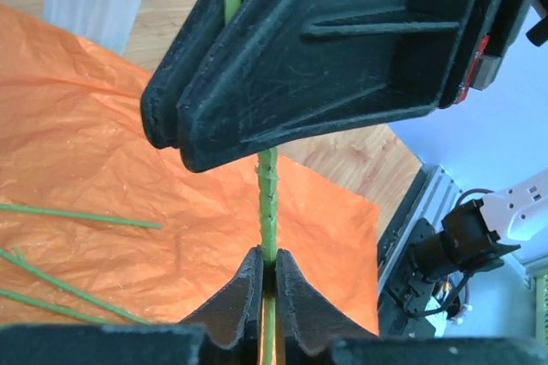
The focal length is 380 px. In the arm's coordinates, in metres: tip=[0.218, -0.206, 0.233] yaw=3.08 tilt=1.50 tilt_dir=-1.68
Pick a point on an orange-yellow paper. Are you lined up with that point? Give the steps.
Orange-yellow paper: at (20, 121)
Going straight down, the gripper lands at: (138, 361)
Offset right in the image ≈ -0.149 m
Offset up in the image ≈ 0.189 m
Image right, in the arm's axes = (cos(yaw), sin(yaw)) = (cos(3.08), sin(3.08)) = (-0.998, 0.062)
Image up, in the arm's axes = (-sin(yaw), cos(yaw)) = (-0.062, -0.998)
Move = offset right × image right + offset up × image up = -0.149 × (-0.998, 0.062) + 0.189 × (-0.062, -0.998) = (0.137, -0.198) m
Target = tip + move = (0.218, -0.206) + (0.137, -0.198) = (0.355, -0.404) m
Distance to move = √(0.137² + (-0.198)²) = 0.241 m
Lined up (within 0.02 m)? 0.241 ≥ 0.02, so no
